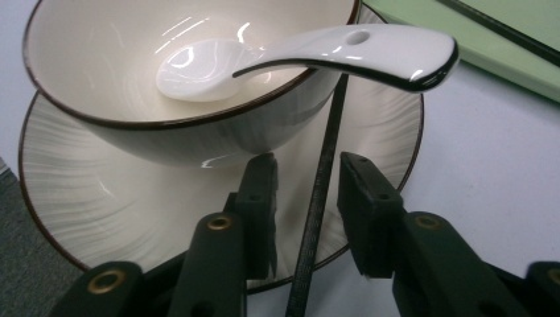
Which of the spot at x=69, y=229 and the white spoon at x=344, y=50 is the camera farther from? That would be the spot at x=69, y=229.
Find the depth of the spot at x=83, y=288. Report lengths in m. Maybe 0.052 meters.
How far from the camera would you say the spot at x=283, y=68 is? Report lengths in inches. 3.4 inches or so.
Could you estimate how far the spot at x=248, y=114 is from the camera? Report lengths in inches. The spot at x=248, y=114 sits about 3.0 inches away.
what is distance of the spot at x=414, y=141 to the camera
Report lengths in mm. About 116 millimeters.
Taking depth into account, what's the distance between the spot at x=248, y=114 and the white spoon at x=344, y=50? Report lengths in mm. Approximately 29 millimeters.
